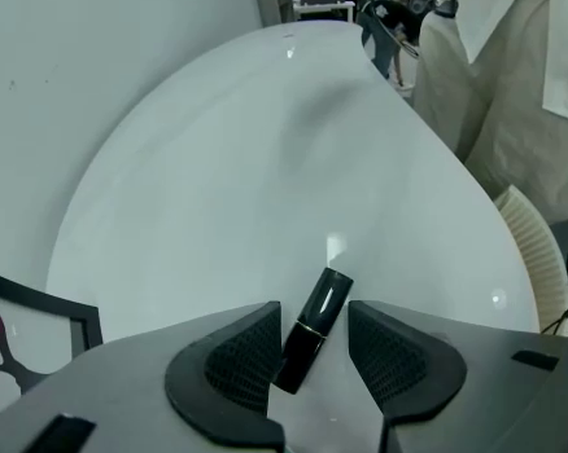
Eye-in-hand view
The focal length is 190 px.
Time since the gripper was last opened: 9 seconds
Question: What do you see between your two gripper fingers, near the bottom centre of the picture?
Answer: A glossy black tube, like a lipstick

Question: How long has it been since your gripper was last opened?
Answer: 9 seconds

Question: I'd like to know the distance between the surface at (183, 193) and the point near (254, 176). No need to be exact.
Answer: about 8 cm

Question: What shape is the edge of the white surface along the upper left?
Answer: It's a smooth, rounded curve.

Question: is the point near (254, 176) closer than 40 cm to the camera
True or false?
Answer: true

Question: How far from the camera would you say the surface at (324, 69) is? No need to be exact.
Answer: about 27 cm

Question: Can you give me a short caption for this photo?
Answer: A shiny black tube lies on a white tabletop between the two gripper fingers.

